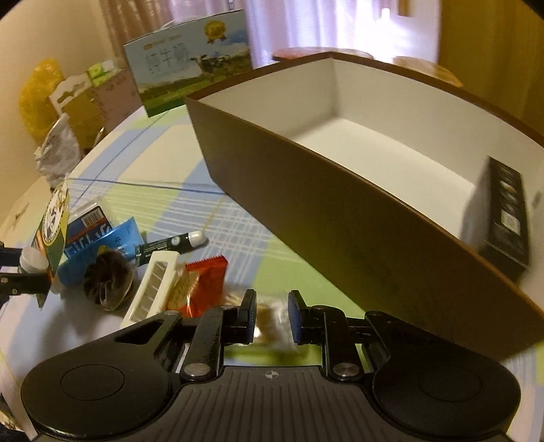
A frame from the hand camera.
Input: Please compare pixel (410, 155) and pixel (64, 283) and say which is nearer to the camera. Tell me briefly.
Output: Pixel (64, 283) is the nearer one.
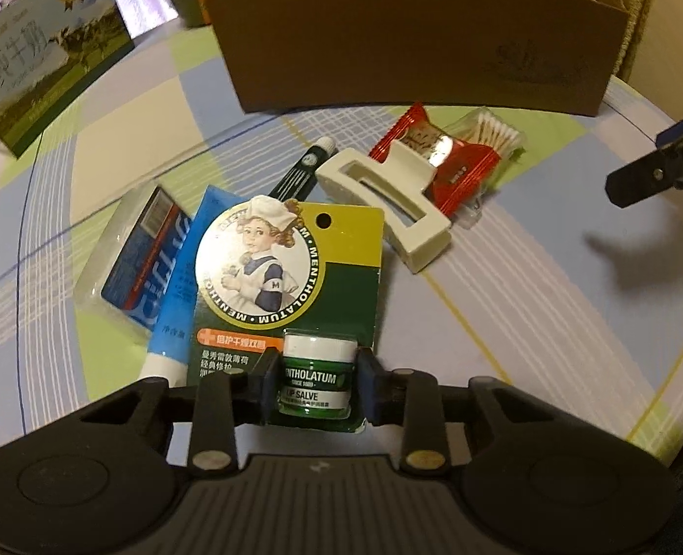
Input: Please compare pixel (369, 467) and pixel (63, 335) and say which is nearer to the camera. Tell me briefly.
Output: Pixel (369, 467) is the nearer one.
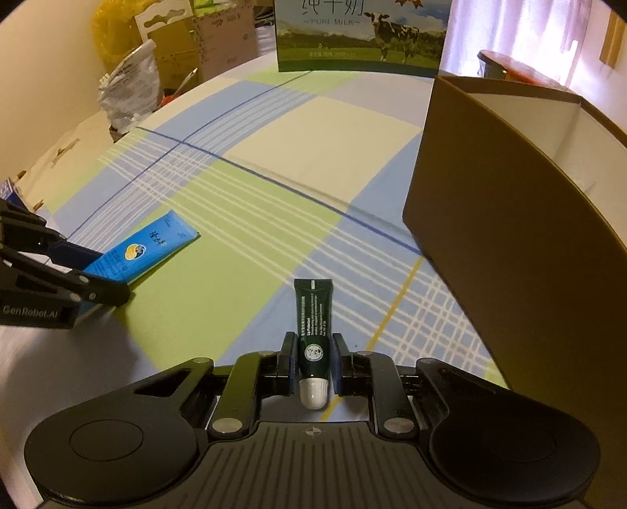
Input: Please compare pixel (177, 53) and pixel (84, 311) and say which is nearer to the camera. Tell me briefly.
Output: Pixel (84, 311) is the nearer one.
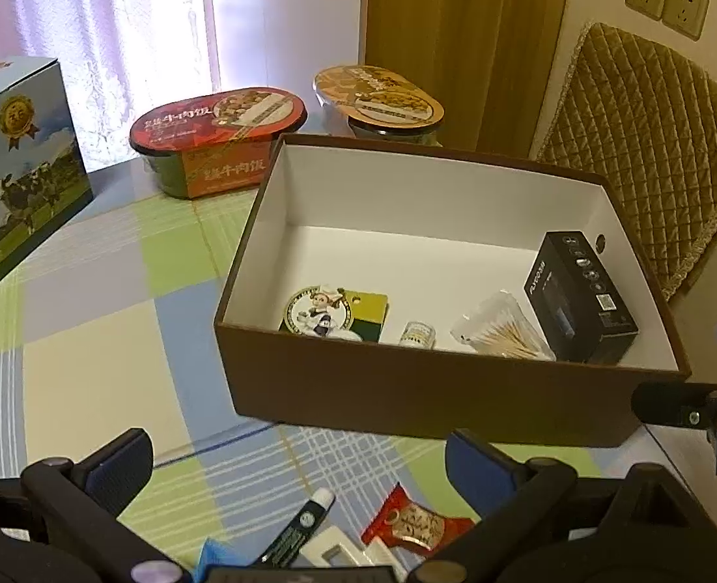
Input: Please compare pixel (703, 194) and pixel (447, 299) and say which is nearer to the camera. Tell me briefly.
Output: Pixel (447, 299) is the nearer one.
